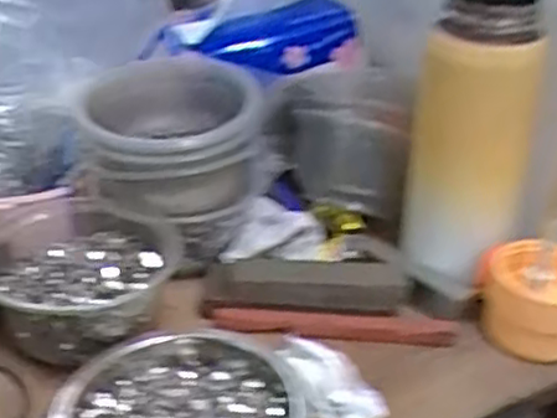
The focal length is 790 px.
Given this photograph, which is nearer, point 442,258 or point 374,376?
point 374,376

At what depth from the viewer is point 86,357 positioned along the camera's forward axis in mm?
449

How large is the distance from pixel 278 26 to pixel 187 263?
0.20 m

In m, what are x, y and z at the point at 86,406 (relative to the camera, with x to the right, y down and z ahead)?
(-0.100, 0.103, 0.411)

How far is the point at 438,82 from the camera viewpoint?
0.45 m

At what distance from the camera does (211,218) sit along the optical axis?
50.9 cm

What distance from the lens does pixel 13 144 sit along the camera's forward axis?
1.813 ft

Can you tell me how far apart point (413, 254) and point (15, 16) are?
326 millimetres

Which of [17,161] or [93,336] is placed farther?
[17,161]

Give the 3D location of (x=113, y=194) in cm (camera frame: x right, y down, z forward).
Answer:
(-10.6, -1.0, 50.8)

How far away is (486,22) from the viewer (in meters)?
0.44

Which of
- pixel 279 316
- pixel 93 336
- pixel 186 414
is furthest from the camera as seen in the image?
pixel 279 316

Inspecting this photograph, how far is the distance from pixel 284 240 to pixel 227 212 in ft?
0.14

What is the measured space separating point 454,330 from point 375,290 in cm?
5.4

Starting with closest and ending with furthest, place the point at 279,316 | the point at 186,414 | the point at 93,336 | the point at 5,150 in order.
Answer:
the point at 186,414 < the point at 93,336 < the point at 279,316 < the point at 5,150

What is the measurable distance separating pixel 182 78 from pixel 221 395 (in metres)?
0.24

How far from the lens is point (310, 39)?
0.58 meters

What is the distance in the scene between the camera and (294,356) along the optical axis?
17.61 inches

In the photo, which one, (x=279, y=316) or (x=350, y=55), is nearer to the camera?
(x=279, y=316)

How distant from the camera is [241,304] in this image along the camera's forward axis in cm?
49.4

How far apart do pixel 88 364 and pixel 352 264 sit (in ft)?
0.57

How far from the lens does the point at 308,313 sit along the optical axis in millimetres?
488

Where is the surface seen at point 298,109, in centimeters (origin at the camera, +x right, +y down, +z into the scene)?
(1.4, -7.2, 57.2)
